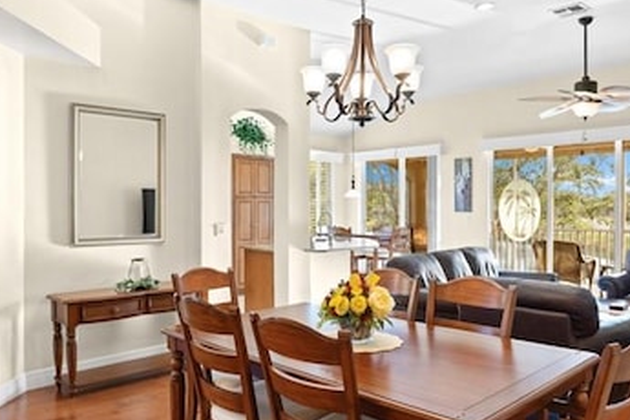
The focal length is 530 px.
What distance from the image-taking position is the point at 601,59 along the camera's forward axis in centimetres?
703

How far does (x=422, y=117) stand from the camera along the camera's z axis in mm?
9440

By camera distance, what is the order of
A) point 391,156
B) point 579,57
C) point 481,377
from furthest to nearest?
point 391,156 → point 579,57 → point 481,377

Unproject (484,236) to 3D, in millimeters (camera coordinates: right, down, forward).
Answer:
(2606, 419, 8644)

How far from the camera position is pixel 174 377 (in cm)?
271

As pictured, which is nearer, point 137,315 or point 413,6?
point 137,315

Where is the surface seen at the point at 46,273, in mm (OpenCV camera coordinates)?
(-2109, 494, 3970)

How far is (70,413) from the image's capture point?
11.3 ft

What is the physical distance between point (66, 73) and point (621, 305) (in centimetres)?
514

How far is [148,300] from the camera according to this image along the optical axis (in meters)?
4.10

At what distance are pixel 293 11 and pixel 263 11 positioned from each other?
0.27 m

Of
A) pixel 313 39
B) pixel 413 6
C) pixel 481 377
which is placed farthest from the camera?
pixel 313 39

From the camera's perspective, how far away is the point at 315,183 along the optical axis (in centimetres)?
1075

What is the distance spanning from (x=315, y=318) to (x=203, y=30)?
10.0 feet

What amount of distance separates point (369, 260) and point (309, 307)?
14.4 feet

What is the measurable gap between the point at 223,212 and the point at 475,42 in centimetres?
341

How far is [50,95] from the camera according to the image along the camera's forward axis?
156 inches

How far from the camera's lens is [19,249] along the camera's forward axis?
3.78 meters

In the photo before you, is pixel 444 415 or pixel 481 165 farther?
pixel 481 165

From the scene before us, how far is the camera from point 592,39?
19.9ft

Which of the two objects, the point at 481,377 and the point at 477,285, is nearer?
the point at 481,377

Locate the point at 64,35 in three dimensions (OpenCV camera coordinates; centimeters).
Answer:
(-174, -121, 354)

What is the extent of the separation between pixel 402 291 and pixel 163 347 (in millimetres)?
2649
